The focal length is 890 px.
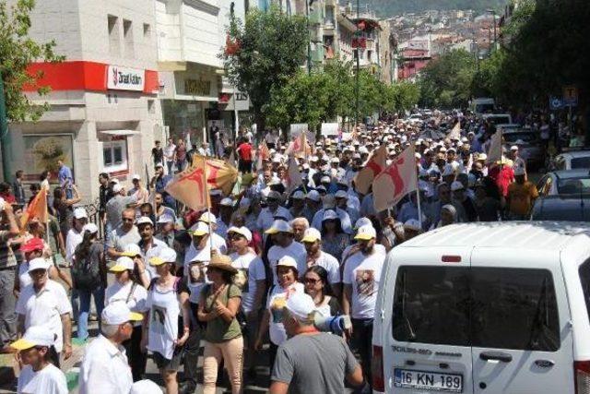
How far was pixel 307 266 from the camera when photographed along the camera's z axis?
8688 millimetres

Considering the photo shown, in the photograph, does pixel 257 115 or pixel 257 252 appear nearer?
pixel 257 252

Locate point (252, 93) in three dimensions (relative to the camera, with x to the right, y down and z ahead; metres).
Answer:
(-1.98, -4.77, 41.19)

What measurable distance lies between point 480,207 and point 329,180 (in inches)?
135

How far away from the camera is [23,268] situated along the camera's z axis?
9.58m

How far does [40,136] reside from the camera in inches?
983

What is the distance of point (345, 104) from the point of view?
44719mm

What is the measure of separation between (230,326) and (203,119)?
3334 centimetres

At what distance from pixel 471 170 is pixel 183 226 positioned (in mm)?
5419

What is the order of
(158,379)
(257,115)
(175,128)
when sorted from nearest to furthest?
1. (158,379)
2. (175,128)
3. (257,115)

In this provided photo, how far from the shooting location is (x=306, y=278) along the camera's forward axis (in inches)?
287

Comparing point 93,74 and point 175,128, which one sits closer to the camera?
point 93,74

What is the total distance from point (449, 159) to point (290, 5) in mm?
46152

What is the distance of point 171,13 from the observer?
34.3 metres

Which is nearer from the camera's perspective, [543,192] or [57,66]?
[543,192]

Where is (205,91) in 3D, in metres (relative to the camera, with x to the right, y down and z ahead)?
(-3.93, -4.59, 38.94)

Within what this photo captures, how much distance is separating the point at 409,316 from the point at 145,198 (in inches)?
400

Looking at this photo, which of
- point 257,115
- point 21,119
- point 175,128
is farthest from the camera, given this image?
point 257,115

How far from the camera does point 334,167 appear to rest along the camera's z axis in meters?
19.4

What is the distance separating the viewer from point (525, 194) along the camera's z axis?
514 inches

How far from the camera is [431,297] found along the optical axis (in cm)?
580

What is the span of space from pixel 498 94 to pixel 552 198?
50917 millimetres

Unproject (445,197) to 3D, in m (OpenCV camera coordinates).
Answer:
(2.08, 0.00, 12.27)
